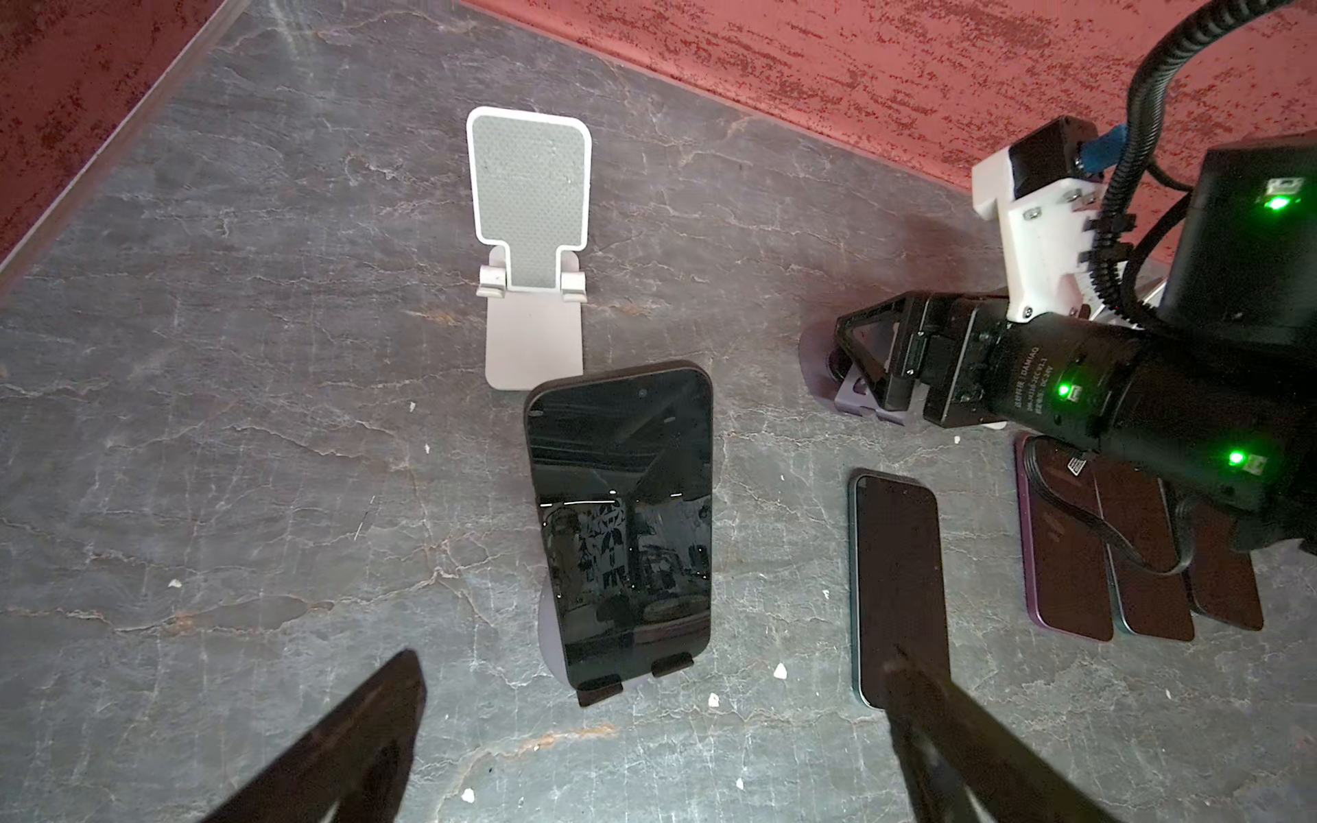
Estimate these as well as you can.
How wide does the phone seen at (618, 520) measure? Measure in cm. 7.2cm.
